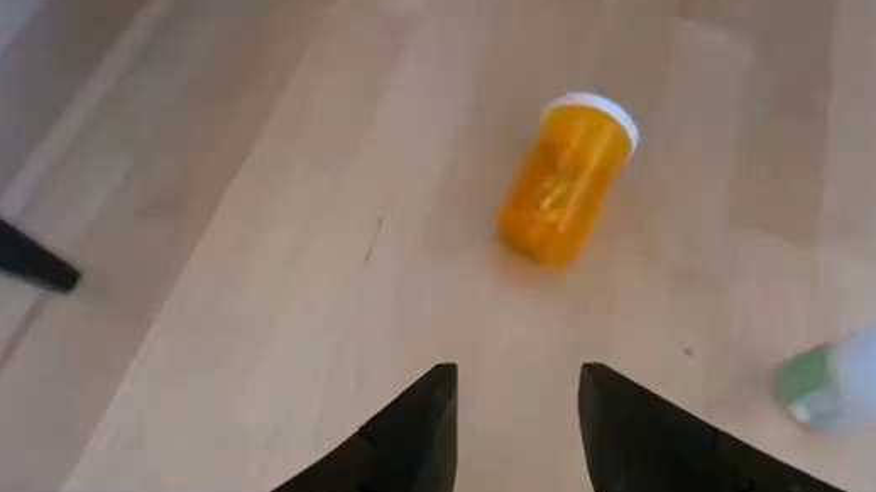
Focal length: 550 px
Estimate the sideways and vertical offset of the orange bottle at (587, 141) from the gripper's line of sight.
Right 1.7 inches; up 1.6 inches.
Can you tell how far the orange bottle at (587, 141) is from the camera?
~9.2 inches.
How much should the claw move across and up or down to aim at the white cap at (577, 98)?
Right 1.6 inches; up 2.2 inches.
The white bottle at (873, 377) sideways from the fingers: how far?
Right 5.4 inches.
Tell me the along-axis distance from the gripper's tips to the white bottle at (873, 377).
~3.1 inches.
